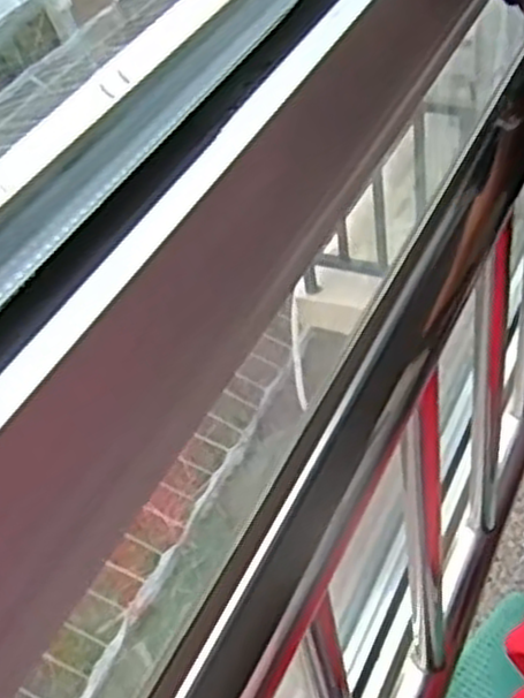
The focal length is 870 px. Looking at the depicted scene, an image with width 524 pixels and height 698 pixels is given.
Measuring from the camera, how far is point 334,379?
1.113ft

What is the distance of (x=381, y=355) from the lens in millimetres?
348

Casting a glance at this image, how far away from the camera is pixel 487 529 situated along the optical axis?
2.244 feet

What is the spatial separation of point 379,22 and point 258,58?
20.2 cm

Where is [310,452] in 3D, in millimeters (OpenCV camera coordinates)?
(19, 39, 322)

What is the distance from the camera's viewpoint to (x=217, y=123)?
305 millimetres

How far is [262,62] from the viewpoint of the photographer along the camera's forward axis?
329 millimetres

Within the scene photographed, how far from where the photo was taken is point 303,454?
321 millimetres

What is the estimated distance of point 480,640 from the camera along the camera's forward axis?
75.0 cm

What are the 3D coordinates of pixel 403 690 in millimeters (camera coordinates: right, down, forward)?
(104, 249, 605)

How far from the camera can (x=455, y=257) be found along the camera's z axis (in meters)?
0.405

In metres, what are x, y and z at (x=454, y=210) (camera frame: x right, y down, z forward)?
(0.091, -0.064, 0.403)

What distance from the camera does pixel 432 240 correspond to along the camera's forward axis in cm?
39.0
